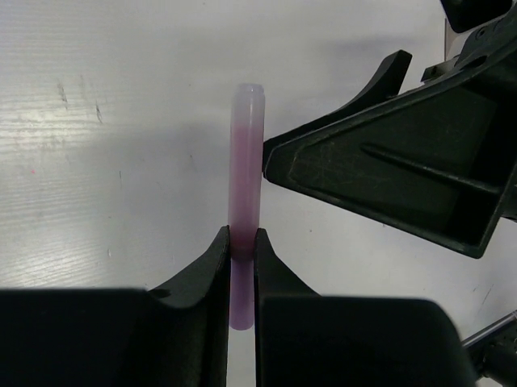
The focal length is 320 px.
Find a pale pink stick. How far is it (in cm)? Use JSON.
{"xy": [248, 106], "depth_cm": 13.2}
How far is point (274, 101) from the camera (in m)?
0.323
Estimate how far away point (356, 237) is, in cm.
40.3
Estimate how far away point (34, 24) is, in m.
0.230
